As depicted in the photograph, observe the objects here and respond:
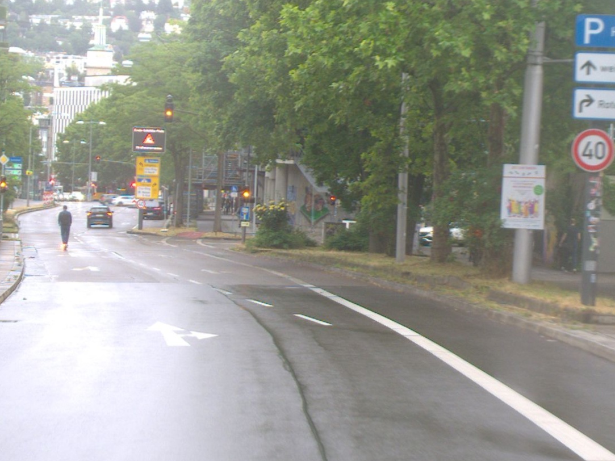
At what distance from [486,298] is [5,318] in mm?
9306

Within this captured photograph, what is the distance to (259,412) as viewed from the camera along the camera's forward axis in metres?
14.9

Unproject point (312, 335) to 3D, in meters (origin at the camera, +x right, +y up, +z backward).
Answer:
(0.06, -1.30, -24.20)

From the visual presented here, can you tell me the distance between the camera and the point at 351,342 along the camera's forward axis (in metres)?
23.3

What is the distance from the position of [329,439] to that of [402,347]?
9240 millimetres

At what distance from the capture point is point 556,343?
78.6ft

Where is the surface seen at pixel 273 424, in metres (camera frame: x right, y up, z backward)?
(-0.24, -1.39, -13.99)

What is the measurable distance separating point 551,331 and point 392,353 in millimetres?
6048

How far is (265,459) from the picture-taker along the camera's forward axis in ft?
39.3

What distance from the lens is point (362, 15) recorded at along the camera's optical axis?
111 feet

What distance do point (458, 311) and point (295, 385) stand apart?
1438 cm

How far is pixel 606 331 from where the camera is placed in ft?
80.0

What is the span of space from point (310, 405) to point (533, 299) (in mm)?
16277

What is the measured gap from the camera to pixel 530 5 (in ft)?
128

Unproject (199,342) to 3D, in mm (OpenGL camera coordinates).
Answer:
(-1269, -1296, -22773)

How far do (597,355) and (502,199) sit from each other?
15.9 m

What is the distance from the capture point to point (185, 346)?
71.5 feet

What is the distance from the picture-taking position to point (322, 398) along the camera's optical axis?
15.9 metres

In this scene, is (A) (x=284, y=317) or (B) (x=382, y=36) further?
(B) (x=382, y=36)
